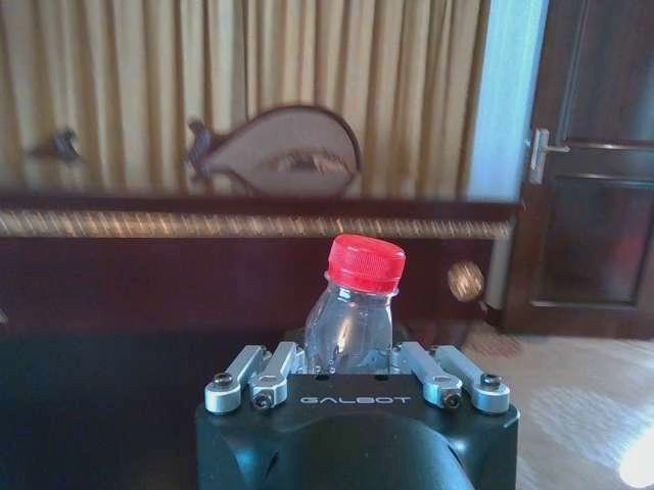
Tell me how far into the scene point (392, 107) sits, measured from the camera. 100.6 inches, roughly.
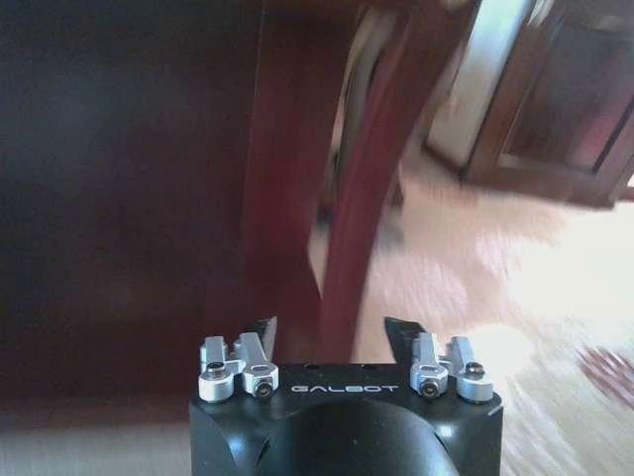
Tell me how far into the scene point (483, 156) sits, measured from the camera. 70.5 inches, roughly.
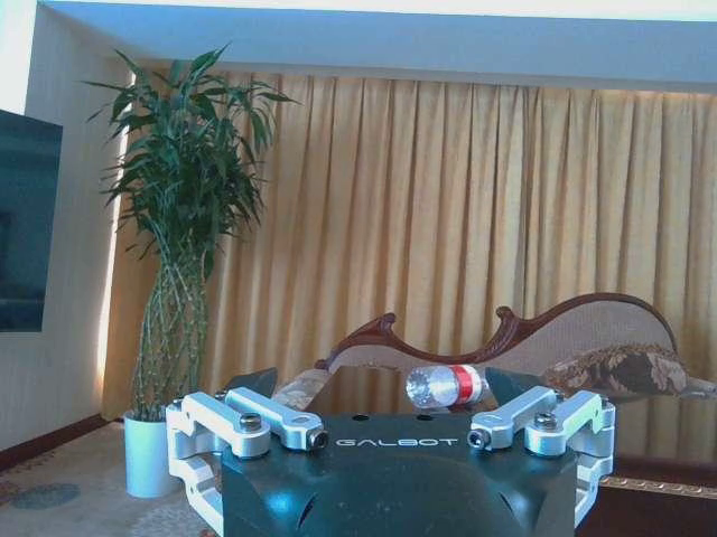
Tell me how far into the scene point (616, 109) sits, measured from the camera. 105.7 inches, roughly.
